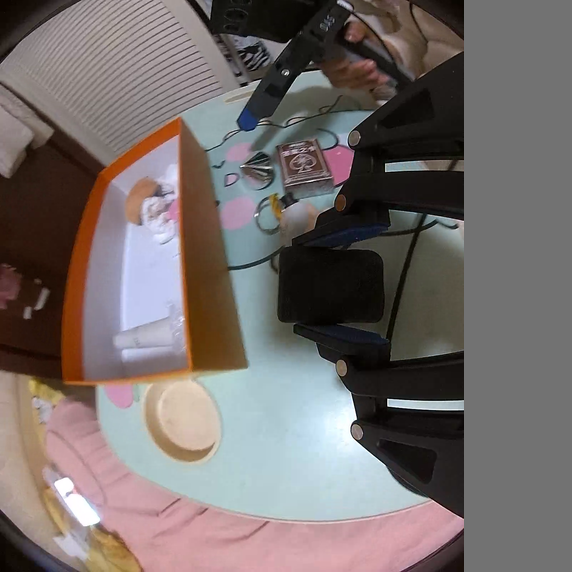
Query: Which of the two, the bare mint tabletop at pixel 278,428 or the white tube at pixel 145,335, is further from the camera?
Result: white tube
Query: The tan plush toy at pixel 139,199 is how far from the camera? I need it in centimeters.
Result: 20.5
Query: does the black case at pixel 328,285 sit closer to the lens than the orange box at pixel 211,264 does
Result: yes
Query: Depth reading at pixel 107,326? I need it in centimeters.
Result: 17.0
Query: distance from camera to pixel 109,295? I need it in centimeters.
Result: 18.3
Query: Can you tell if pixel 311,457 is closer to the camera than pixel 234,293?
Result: yes
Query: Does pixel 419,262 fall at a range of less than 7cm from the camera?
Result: no
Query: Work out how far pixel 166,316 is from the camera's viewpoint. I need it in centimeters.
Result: 17.9
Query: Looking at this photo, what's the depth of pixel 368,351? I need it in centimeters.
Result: 6.5
